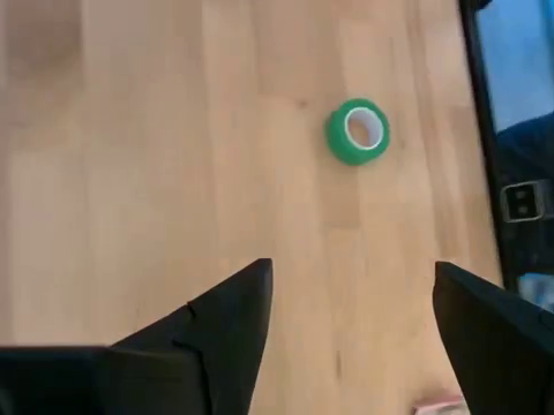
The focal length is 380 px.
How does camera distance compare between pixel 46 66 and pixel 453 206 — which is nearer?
pixel 46 66

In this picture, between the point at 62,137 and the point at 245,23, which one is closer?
the point at 62,137

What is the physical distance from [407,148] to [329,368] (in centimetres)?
24.4

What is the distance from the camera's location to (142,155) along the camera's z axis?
309 mm

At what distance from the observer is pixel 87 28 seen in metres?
0.310

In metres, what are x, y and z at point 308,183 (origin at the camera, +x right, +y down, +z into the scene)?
(0.031, -0.022, 0.355)

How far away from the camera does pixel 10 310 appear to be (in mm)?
265

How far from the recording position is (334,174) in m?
0.366

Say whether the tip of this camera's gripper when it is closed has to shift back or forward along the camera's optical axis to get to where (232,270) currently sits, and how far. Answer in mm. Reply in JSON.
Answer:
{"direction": "forward", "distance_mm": 211}

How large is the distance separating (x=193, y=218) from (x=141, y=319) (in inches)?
3.38

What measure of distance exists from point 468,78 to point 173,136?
370mm

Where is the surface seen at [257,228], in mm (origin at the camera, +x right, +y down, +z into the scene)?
(-16, 19, 331)

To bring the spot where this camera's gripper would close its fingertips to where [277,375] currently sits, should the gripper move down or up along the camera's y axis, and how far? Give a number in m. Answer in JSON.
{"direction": "down", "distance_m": 0.122}

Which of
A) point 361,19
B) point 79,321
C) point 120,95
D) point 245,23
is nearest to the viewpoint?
point 79,321

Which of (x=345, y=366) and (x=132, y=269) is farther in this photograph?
(x=345, y=366)

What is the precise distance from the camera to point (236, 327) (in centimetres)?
7.4

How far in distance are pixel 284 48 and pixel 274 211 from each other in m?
0.162

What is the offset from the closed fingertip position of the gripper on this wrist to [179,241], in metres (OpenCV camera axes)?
(-0.099, 0.007, 0.200)

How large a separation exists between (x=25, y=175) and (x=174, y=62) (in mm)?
143

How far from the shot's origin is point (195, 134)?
326 mm

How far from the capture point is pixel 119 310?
0.286 m

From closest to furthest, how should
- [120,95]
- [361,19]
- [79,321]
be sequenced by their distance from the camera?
[79,321] → [120,95] → [361,19]

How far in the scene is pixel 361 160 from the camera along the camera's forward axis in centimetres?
36.1

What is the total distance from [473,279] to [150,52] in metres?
0.318

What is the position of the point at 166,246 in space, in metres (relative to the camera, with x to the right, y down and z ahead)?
(-0.086, 0.031, 0.304)

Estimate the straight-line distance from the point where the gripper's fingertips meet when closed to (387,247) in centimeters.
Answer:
28.2

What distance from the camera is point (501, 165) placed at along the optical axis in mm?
439
